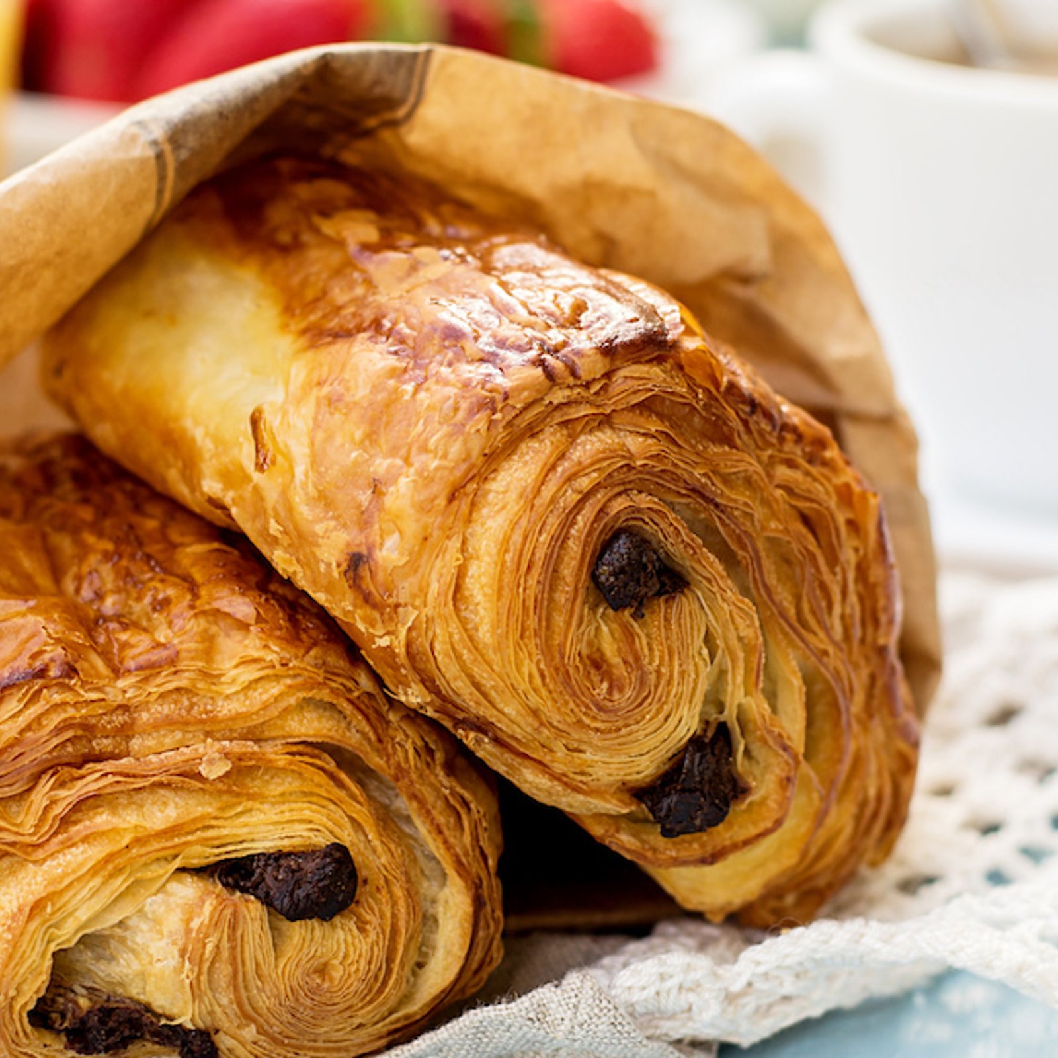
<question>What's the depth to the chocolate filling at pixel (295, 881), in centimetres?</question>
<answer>26.1 centimetres</answer>
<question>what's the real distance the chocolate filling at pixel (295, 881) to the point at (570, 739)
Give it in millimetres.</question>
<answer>34 millimetres</answer>
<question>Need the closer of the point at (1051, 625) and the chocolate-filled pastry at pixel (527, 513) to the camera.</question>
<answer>The chocolate-filled pastry at pixel (527, 513)</answer>
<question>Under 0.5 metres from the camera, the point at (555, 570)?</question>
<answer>Yes</answer>
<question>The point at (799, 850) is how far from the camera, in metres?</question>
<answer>0.288 metres</answer>
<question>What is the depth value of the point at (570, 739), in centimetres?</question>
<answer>26.1 centimetres</answer>
